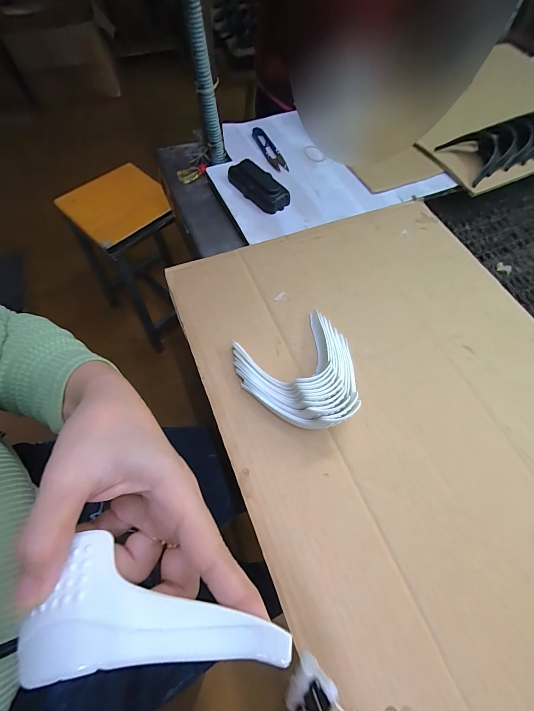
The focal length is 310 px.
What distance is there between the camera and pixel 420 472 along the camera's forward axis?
280mm

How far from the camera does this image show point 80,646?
4.97 inches

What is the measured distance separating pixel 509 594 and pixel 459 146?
68.0 centimetres

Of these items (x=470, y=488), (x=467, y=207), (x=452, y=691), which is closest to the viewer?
(x=452, y=691)

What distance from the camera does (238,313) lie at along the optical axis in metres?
0.356

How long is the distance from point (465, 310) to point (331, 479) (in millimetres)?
259

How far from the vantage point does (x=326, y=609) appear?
235 mm

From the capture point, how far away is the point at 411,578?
24.3 cm

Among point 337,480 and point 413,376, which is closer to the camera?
point 337,480

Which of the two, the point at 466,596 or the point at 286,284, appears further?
the point at 286,284

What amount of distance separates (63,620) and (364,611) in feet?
0.687

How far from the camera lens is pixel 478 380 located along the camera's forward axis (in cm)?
32.7

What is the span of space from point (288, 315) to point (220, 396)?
4.79 inches

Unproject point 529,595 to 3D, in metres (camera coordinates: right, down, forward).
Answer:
(0.205, 0.188, 0.240)

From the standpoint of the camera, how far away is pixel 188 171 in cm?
53.4

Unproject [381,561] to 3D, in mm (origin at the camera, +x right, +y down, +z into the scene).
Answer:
(93, 167, 248)

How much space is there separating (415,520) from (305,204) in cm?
45.5

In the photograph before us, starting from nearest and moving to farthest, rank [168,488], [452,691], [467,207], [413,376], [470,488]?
[168,488] → [452,691] → [470,488] → [413,376] → [467,207]

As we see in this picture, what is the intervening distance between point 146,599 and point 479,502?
275 mm

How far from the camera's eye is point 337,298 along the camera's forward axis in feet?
1.201

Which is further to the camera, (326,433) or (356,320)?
(356,320)

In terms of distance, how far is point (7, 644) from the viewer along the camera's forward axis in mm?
176

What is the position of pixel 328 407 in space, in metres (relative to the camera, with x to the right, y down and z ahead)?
(0.051, 0.044, 0.256)
